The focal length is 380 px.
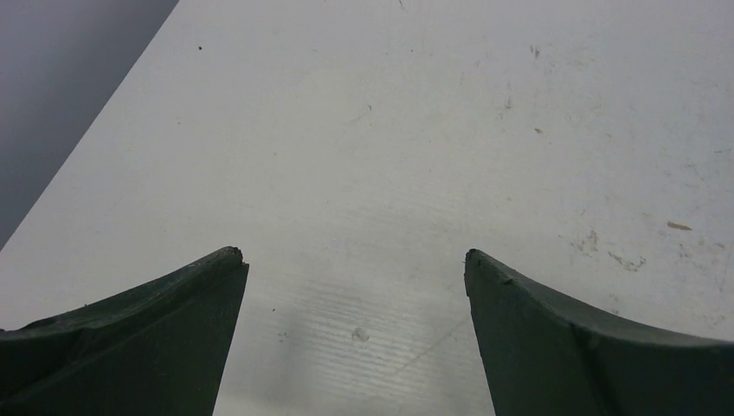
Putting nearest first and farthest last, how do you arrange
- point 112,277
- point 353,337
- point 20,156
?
point 353,337 < point 112,277 < point 20,156

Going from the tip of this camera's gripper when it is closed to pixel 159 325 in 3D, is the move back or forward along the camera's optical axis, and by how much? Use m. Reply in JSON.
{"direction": "back", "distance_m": 0.059}

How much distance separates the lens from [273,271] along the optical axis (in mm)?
215

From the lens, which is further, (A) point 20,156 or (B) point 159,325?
(A) point 20,156

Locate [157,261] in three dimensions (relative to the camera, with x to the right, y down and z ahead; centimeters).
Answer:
(-12.3, 2.9, 22.1)

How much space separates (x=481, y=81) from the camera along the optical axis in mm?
272

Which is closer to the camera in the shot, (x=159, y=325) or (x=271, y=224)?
(x=159, y=325)

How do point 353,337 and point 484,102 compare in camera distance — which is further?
point 484,102

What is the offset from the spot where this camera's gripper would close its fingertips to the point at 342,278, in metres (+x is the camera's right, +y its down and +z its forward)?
(-0.008, 0.020, 0.062)

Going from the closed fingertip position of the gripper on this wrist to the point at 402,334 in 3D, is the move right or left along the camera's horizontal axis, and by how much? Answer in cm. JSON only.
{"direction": "right", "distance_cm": 2.5}

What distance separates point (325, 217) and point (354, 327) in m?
0.067

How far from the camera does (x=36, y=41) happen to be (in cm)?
25.4

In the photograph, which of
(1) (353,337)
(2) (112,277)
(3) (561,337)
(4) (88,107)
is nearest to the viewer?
(3) (561,337)

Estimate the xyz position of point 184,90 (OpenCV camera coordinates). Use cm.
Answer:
(-13.5, -9.2, 28.0)

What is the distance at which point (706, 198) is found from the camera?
0.223 meters

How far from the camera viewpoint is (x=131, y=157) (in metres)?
0.254

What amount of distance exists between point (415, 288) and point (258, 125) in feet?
0.509

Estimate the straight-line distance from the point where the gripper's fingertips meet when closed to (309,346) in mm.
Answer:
74

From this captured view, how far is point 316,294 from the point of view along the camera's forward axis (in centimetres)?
20.8

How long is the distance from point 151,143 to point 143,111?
32 millimetres

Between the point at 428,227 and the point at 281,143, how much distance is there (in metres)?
0.114

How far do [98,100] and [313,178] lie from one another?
0.204 m

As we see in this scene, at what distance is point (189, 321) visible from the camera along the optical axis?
105 millimetres

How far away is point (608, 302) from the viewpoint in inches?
7.82

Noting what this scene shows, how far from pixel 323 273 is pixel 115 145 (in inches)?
7.01

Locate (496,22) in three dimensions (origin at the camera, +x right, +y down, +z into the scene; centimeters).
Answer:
(10.6, -15.3, 29.9)

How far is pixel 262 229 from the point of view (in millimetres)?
227
